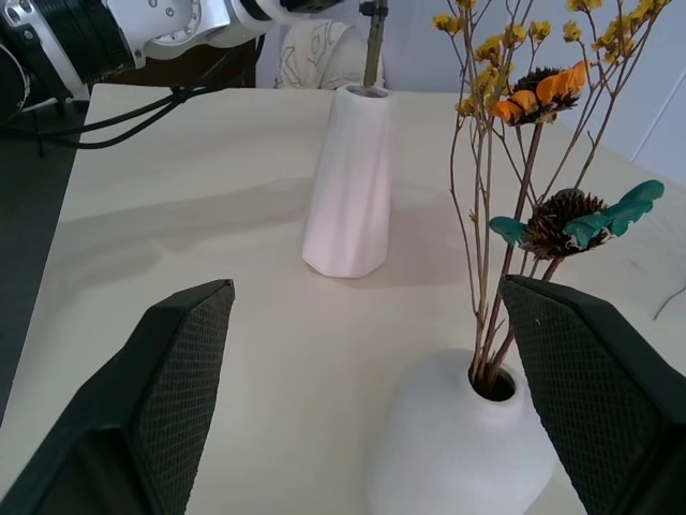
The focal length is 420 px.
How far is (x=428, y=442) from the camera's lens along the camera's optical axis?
17.2 centimetres

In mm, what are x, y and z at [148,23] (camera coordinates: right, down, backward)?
(-122, -151, -271)

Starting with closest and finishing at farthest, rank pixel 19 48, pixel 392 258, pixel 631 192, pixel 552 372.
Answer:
1. pixel 552 372
2. pixel 631 192
3. pixel 19 48
4. pixel 392 258

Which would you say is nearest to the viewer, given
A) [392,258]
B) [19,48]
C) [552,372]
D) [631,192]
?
[552,372]

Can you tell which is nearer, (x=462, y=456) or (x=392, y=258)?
(x=462, y=456)

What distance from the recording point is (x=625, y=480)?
62 mm

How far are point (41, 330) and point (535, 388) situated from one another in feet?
1.022

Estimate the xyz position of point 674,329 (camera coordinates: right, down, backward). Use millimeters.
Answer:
(299, 65, -370)

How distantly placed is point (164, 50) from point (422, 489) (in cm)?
30.8

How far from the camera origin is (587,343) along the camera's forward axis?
7.0 centimetres

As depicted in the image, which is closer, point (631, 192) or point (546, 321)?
point (546, 321)

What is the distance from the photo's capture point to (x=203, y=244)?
0.377m

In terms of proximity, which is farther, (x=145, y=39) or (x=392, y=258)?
(x=392, y=258)

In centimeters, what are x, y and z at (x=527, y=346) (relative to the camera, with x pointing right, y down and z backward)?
(4.1, 1.9, -9.1)

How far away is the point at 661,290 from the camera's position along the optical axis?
411 millimetres

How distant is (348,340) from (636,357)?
10.05 inches

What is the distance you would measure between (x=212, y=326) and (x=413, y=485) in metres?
0.141

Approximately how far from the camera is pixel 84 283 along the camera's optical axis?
0.322 meters

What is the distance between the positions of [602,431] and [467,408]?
4.16 inches

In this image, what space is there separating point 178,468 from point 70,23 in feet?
0.932

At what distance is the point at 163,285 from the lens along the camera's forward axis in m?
0.331

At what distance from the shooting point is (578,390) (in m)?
0.072

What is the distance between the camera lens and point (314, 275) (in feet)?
1.196
